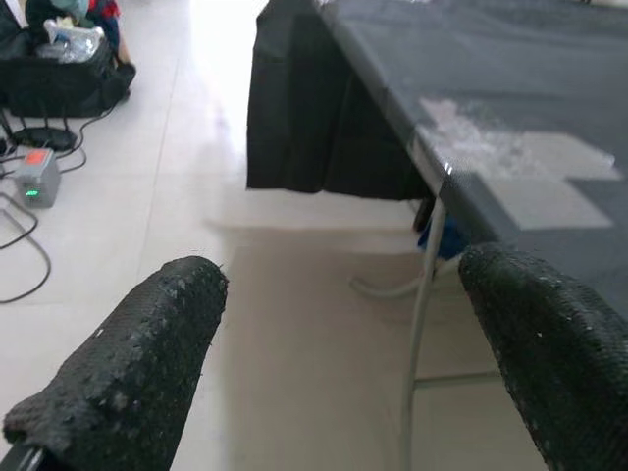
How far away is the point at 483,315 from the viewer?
0.302ft

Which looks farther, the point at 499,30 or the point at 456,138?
the point at 499,30

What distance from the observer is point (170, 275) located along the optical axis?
0.082 metres

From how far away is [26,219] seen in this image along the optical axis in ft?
3.568

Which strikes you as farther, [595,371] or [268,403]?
[268,403]

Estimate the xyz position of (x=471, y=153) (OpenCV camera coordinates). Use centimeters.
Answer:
(9.8, -5.3, 25.3)

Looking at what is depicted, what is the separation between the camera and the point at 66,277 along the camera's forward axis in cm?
95.3

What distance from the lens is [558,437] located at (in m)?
0.066

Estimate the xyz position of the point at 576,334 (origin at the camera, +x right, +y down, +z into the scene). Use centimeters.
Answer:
(4.2, 1.6, 6.5)

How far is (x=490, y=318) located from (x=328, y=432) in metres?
0.793

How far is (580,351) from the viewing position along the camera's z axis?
0.207 ft

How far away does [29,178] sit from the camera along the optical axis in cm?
107.1

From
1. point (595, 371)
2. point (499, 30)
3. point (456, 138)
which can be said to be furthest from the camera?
point (499, 30)

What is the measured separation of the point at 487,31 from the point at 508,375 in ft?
1.671

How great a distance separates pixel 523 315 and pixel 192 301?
0.066 meters

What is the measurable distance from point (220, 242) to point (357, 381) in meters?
0.528

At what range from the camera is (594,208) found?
219mm

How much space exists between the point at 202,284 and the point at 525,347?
0.067 metres

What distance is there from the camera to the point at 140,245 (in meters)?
1.064

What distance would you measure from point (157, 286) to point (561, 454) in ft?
0.252

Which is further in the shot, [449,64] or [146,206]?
[146,206]

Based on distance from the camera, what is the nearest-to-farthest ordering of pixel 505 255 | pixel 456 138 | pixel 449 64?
pixel 505 255
pixel 456 138
pixel 449 64

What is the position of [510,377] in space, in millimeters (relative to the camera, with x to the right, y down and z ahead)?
(39, 28, 80)
